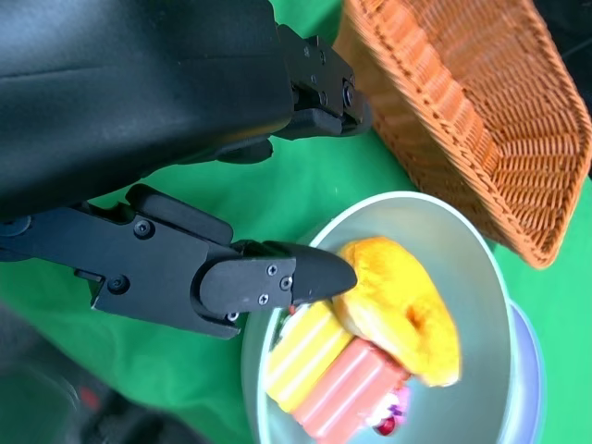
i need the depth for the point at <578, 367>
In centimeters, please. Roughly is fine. The point at <578, 367> sits about 47cm away.
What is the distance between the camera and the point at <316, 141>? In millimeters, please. About 305mm from the camera.
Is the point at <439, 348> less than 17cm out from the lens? No
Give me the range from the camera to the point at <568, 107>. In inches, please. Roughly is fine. I'd estimate 14in.
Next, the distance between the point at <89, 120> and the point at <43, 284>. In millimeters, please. roughly 185mm
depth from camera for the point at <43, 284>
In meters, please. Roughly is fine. The camera is 0.20m from the point at <43, 284>.
